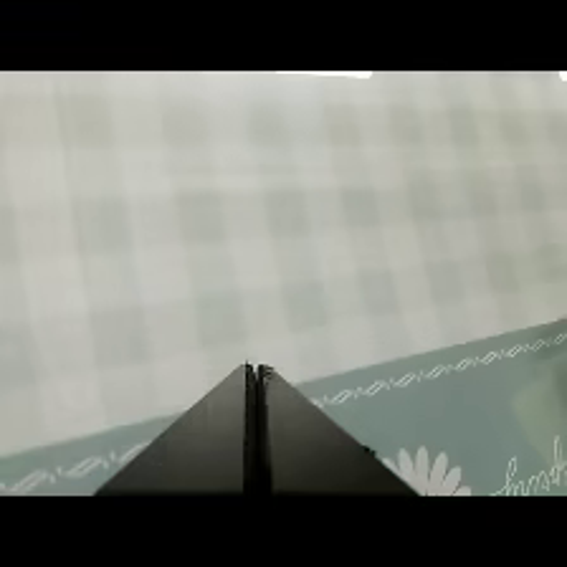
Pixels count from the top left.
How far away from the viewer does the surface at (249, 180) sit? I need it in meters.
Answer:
Approx. 0.506 m
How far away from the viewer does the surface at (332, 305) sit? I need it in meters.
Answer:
Approx. 0.517 m
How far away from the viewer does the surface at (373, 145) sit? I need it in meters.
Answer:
Approx. 0.577 m
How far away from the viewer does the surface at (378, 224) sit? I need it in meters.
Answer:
Approx. 0.558 m
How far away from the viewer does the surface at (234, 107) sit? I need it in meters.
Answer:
Approx. 0.516 m
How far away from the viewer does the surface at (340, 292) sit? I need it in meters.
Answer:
Approx. 0.523 m
